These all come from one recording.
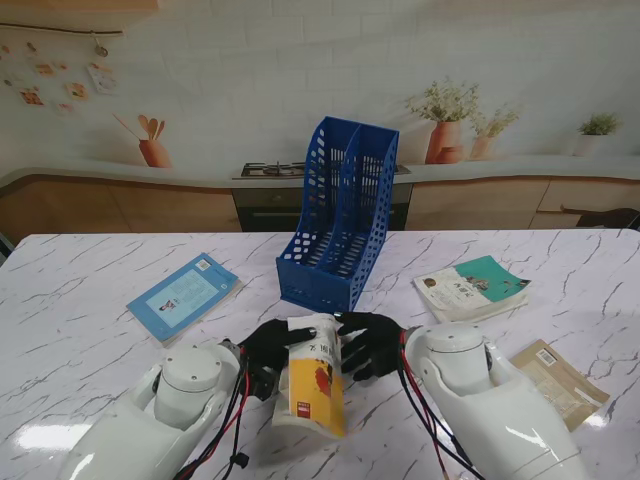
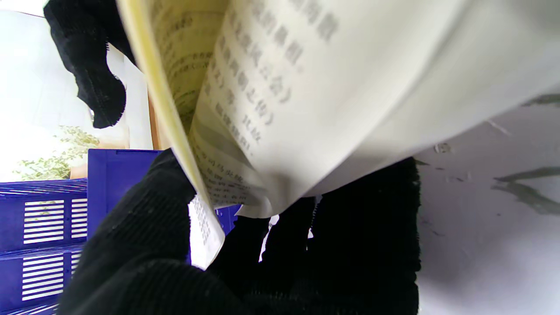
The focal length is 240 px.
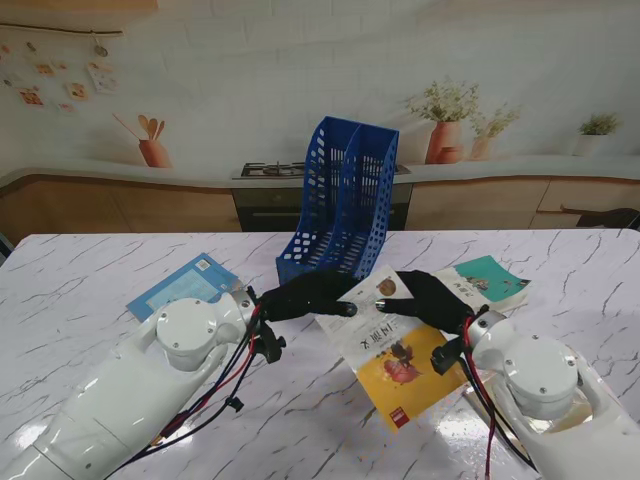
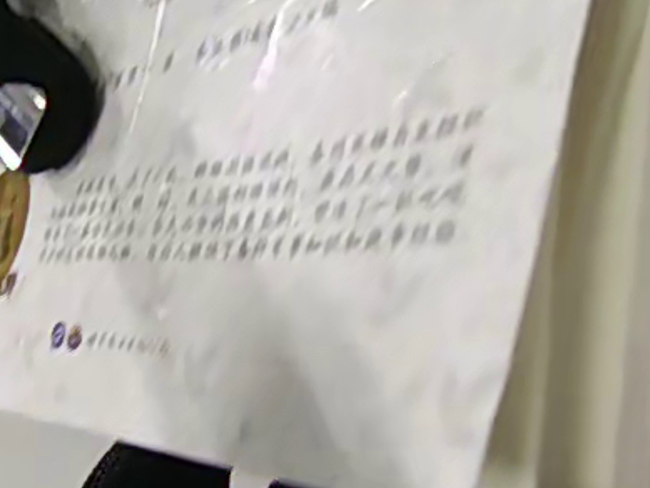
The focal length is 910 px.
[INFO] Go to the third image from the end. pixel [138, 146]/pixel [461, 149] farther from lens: pixel [138, 146]
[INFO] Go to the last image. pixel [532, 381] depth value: 8 cm
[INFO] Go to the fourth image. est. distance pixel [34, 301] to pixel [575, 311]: 10 cm
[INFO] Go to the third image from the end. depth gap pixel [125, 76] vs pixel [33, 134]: 26 cm
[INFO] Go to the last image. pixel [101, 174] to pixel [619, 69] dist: 9 cm
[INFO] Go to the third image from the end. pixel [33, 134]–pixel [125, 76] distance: 37 cm
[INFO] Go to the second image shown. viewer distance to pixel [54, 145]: 61 cm
